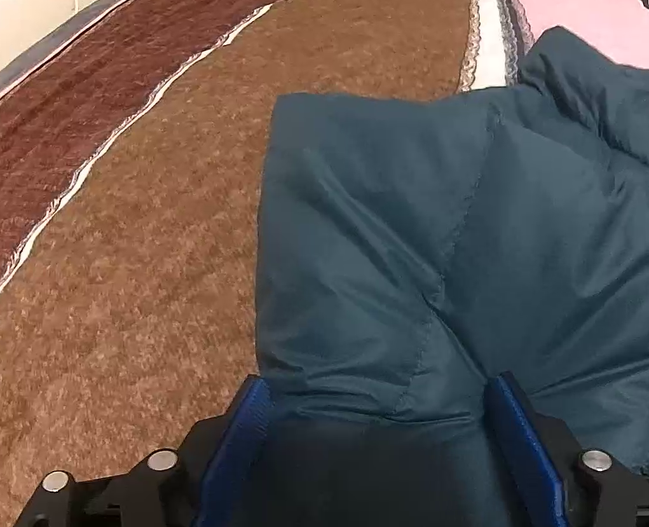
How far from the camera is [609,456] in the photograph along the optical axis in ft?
0.198

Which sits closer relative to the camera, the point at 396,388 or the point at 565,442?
the point at 565,442

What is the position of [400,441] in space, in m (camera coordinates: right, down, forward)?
(0.020, 0.048, 0.098)

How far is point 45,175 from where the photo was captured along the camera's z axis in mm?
297

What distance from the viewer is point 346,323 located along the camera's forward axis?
0.367ft

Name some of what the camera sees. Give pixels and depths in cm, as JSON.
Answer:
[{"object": "teal puffer jacket", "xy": [569, 251], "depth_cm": 11.3}]

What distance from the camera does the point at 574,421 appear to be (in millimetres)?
93

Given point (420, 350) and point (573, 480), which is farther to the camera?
point (420, 350)

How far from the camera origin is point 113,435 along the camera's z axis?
147 millimetres

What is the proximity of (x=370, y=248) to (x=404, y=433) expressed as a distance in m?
0.056

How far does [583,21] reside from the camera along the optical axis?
36.7 centimetres

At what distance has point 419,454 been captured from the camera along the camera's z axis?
9.4 centimetres

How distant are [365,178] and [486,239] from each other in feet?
0.147

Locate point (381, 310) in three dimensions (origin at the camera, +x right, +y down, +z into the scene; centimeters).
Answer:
(1.7, 1.4, 11.4)

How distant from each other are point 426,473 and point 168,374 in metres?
0.120

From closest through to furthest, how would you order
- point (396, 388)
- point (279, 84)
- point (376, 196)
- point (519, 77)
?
point (396, 388)
point (376, 196)
point (519, 77)
point (279, 84)

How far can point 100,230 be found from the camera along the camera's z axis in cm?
23.0

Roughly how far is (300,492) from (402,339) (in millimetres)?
53
